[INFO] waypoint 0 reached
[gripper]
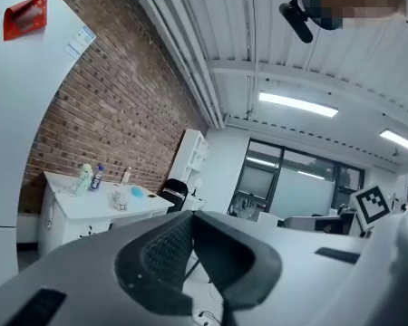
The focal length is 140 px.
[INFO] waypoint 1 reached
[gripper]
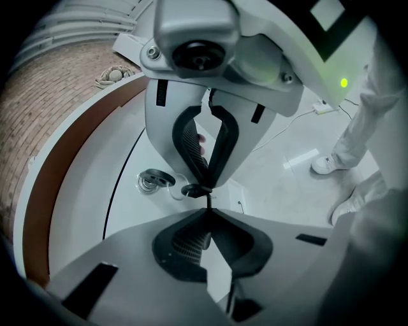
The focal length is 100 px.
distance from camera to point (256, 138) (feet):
0.3
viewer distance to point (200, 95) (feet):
0.2
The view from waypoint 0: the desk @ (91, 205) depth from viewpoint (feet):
2.3
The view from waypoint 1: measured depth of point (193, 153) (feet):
0.4
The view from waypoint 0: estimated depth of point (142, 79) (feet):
4.0
